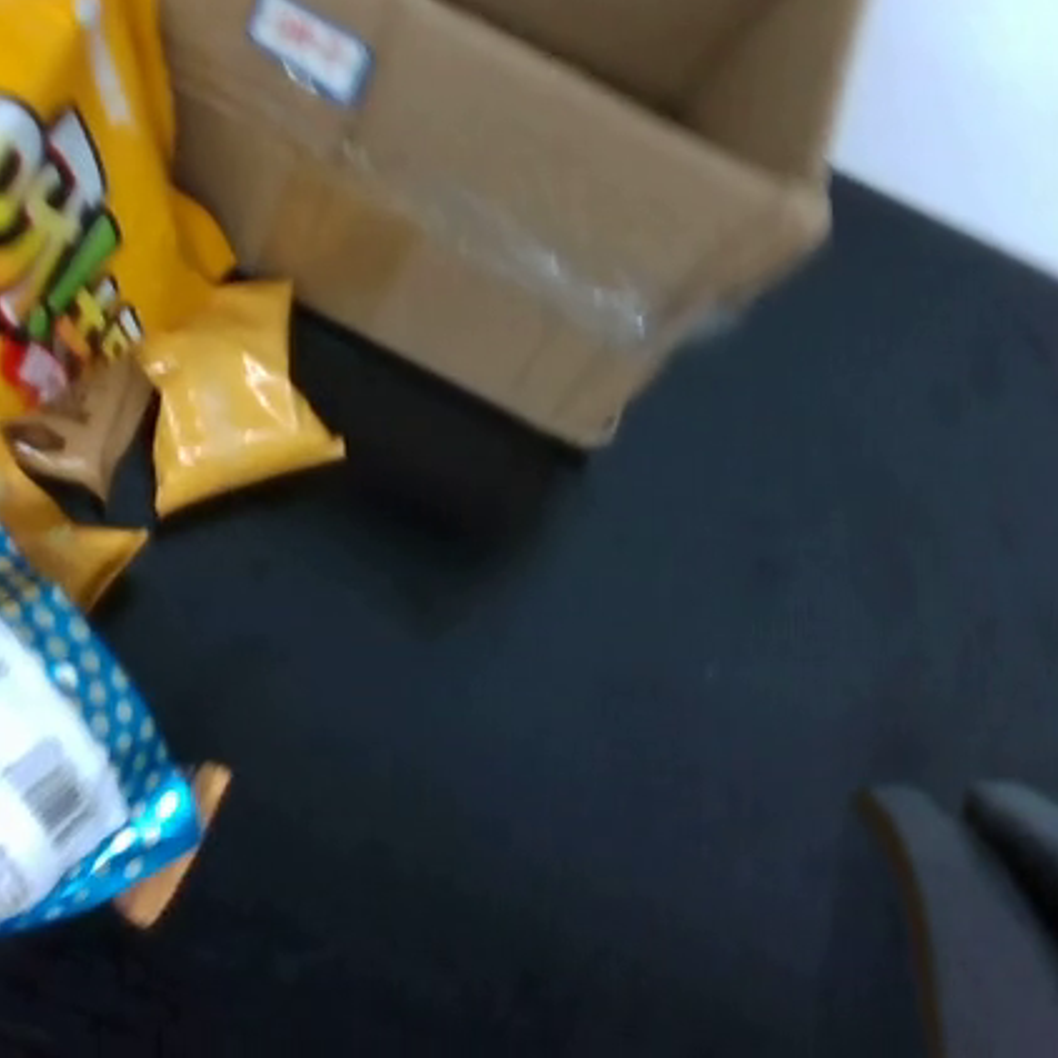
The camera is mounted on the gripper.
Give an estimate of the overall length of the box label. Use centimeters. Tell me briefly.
close to 4.2 cm
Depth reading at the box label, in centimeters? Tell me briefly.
Somewhere near 46.6 cm.
